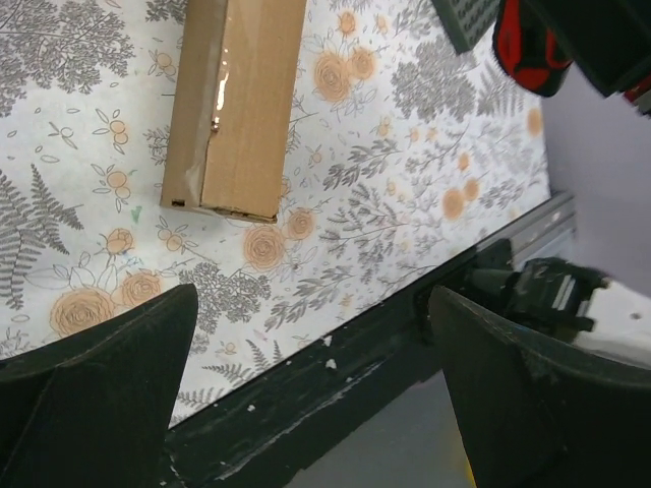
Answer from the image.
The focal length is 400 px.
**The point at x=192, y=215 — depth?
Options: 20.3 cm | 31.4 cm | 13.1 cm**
31.4 cm

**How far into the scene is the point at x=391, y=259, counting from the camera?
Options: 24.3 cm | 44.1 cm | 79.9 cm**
44.1 cm

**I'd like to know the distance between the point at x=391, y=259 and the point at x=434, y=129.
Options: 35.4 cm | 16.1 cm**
16.1 cm

